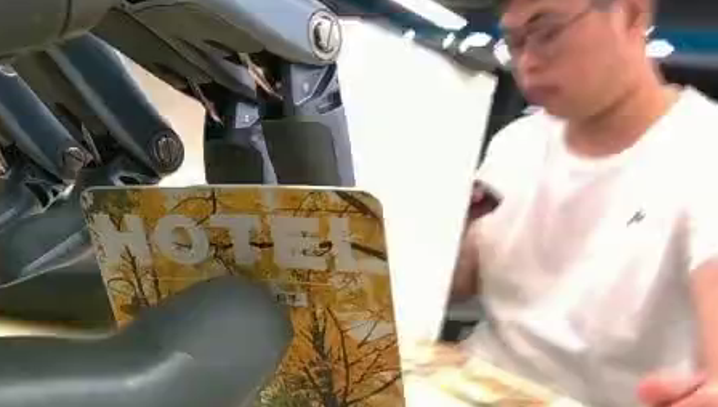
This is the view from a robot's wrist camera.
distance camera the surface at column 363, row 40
roughly 49.0 centimeters
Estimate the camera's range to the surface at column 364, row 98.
roughly 50.5 centimeters
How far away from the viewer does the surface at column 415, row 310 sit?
roughly 61.7 centimeters
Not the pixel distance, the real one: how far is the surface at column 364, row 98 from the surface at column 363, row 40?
roughly 4.2 centimeters
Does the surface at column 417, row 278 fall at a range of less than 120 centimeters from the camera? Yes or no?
yes
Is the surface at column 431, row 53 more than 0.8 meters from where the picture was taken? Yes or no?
no
